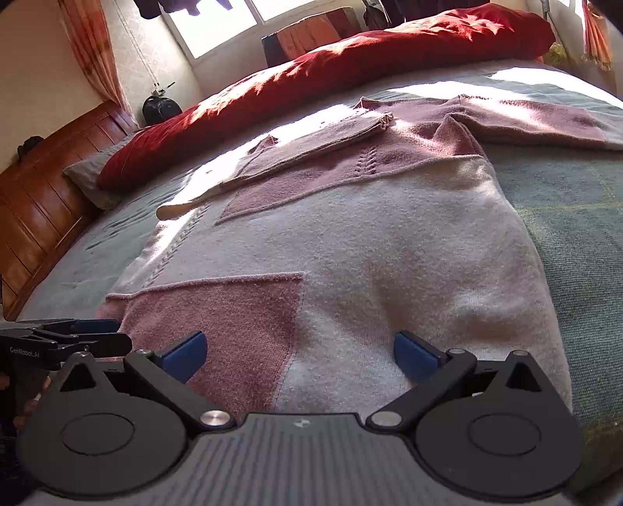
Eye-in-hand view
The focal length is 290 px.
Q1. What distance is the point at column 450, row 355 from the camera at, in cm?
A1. Approximately 8.4 cm

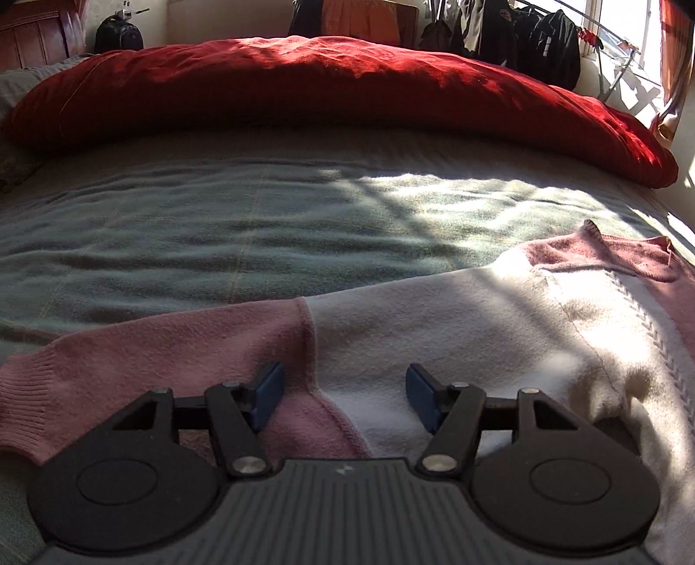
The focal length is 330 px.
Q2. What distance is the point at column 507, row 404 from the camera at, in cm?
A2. Approximately 8.8 cm

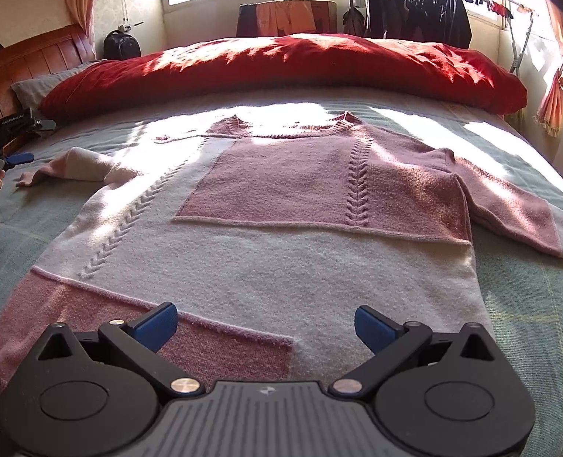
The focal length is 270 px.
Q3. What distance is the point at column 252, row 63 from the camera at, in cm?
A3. Approximately 64.4 cm

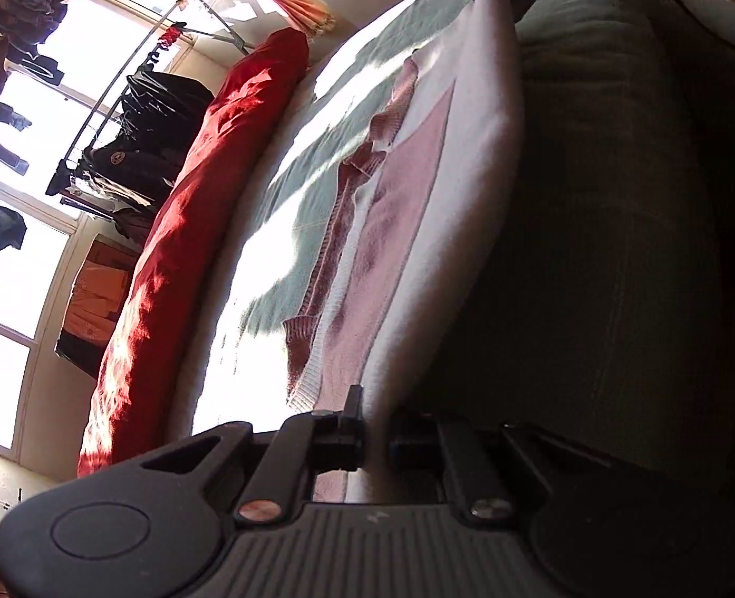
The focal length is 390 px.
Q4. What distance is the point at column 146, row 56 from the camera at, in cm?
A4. Approximately 189.0 cm

